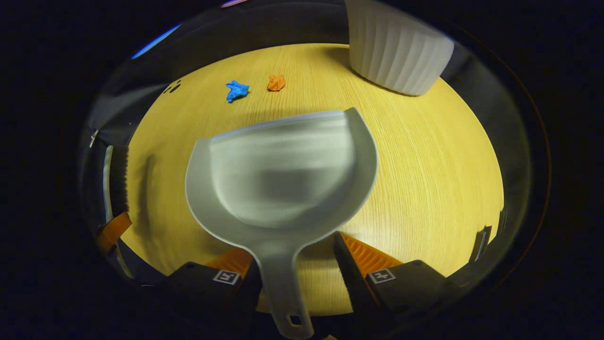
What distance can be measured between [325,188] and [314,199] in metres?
0.017

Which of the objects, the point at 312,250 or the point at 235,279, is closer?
the point at 235,279

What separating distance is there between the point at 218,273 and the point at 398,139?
24.1 cm

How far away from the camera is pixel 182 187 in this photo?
173 millimetres

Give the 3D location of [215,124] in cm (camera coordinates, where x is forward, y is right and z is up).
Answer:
(20.2, -14.0, 8.9)

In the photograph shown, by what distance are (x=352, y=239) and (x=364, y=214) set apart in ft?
0.115

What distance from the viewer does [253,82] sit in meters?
0.230

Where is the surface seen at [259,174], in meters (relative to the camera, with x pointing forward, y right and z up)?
(0.162, -0.048, -0.001)

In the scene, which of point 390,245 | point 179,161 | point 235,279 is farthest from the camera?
point 179,161

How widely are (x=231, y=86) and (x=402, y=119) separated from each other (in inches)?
11.28

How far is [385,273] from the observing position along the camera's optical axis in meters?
0.060

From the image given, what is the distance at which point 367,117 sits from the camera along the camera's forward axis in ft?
0.595

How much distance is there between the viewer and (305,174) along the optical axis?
158mm

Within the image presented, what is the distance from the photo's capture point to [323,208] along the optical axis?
14.4 centimetres

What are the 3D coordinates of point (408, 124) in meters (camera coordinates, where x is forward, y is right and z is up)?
(0.173, 0.158, 0.083)

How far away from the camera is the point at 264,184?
0.521 feet

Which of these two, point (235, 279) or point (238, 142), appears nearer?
point (235, 279)

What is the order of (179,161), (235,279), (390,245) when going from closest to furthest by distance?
(235,279) < (390,245) < (179,161)

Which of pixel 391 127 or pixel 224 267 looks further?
pixel 391 127

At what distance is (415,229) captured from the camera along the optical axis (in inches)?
5.08

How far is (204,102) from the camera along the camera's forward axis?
0.753 feet

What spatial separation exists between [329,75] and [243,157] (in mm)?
226

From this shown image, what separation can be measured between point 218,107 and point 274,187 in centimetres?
20.3
